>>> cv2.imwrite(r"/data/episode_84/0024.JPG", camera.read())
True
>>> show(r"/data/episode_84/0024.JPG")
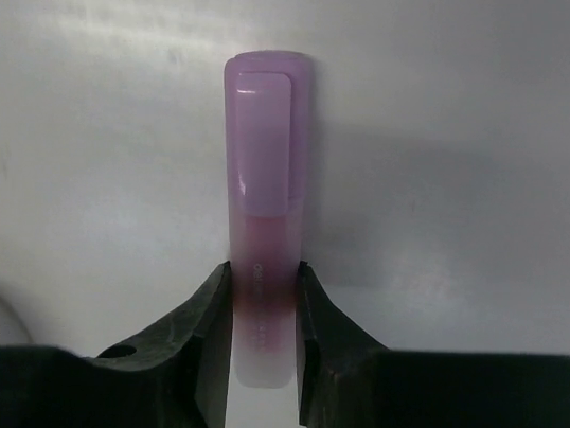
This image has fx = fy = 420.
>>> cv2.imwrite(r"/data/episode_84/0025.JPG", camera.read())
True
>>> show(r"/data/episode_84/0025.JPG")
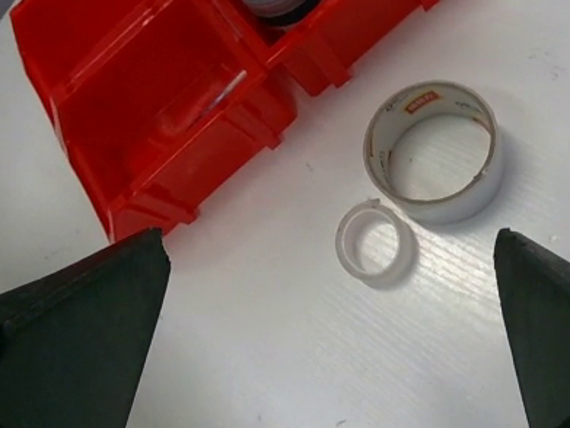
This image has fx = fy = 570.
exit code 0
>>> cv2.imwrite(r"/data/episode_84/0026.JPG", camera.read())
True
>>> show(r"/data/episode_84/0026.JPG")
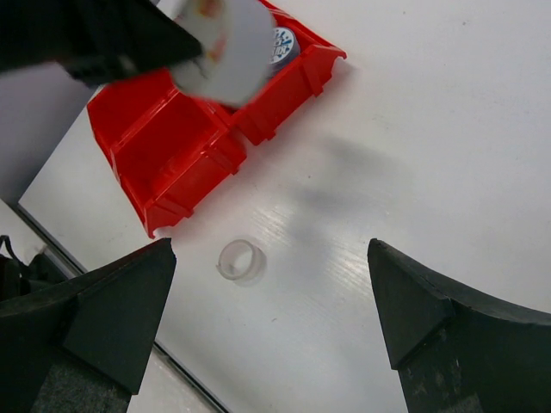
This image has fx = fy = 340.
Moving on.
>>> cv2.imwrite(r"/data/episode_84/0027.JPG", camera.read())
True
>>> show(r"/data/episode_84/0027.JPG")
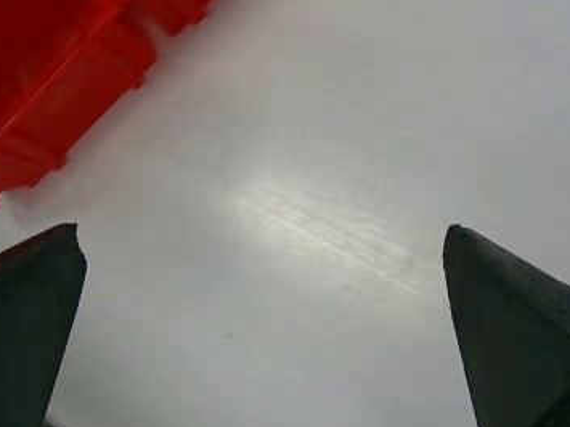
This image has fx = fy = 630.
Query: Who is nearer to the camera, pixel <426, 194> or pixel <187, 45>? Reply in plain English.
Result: Between pixel <426, 194> and pixel <187, 45>, the lens is nearest to pixel <426, 194>.
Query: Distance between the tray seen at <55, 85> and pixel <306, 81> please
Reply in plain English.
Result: Straight-line distance, the tray seen at <55, 85> to pixel <306, 81>: 174 millimetres.
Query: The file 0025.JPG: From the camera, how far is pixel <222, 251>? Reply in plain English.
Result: The depth of pixel <222, 251> is 444 millimetres.
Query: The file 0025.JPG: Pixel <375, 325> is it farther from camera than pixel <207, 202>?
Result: No
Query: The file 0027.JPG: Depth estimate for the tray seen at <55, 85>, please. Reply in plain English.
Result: From where the picture was taken, the tray seen at <55, 85> is about 425 millimetres away.
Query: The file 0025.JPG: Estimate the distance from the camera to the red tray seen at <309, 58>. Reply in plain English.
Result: The red tray seen at <309, 58> sits 394 millimetres from the camera.
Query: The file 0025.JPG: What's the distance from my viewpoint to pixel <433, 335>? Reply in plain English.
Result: The z-distance from the camera to pixel <433, 335> is 358 millimetres.
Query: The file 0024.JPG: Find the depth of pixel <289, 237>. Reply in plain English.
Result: In camera coordinates, pixel <289, 237> has a depth of 133 millimetres.
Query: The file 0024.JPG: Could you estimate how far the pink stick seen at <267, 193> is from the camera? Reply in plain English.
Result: The pink stick seen at <267, 193> is at a depth of 126 millimetres.
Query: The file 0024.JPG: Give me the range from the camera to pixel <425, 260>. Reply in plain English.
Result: Pixel <425, 260> sits 146 millimetres from the camera.
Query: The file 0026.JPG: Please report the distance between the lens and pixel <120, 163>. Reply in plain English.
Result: Pixel <120, 163> has a depth from the camera of 474 millimetres.
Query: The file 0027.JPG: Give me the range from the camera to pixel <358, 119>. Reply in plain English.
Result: The camera sees pixel <358, 119> at a depth of 427 millimetres.
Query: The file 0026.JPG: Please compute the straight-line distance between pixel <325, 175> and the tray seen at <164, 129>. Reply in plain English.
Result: The direct distance between pixel <325, 175> and the tray seen at <164, 129> works out to 238 millimetres.
